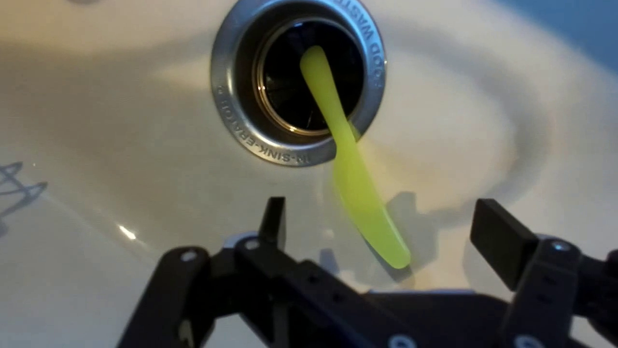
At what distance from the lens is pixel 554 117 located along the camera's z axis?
0.187 m

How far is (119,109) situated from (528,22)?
0.259 meters

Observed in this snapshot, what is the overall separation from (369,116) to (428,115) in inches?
1.35

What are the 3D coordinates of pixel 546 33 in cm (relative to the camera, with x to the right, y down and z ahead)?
(11.9, -7.2, 18.0)

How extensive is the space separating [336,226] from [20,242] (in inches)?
7.93

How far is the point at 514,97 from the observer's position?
19.1 centimetres

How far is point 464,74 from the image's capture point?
0.195m

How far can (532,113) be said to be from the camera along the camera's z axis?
0.622 ft

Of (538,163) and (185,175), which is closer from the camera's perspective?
(538,163)

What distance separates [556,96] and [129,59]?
261 mm

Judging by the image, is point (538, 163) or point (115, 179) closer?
point (538, 163)

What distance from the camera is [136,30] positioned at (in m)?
0.236

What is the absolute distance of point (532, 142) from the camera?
19.3 cm

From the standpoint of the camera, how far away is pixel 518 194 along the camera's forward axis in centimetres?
20.0

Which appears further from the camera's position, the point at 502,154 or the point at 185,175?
the point at 185,175

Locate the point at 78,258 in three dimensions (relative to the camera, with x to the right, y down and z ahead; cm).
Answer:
(-15.5, 5.5, 23.5)

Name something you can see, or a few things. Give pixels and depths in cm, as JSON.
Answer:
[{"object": "white sink", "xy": [145, 159], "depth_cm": 25.5}, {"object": "yellow knife", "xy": [362, 198], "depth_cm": 19.8}, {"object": "drain", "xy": [227, 82], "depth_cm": 23.2}]

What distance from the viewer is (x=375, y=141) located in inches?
8.49
